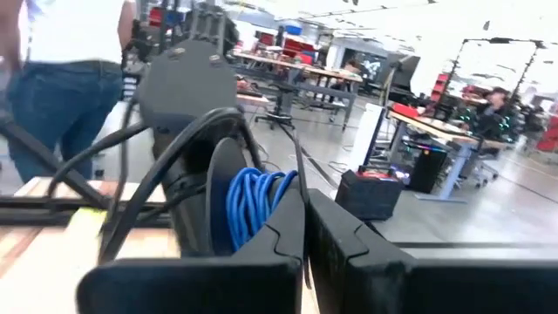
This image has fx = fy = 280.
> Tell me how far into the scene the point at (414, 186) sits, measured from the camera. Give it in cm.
312.5cm
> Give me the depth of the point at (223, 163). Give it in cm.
13.4cm
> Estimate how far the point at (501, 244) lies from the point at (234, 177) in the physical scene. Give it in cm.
303.1cm
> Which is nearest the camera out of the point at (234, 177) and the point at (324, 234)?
the point at (324, 234)
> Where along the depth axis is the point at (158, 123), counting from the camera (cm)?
17.0cm
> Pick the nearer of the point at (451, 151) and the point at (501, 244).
the point at (501, 244)
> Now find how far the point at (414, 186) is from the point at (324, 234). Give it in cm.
342.1cm
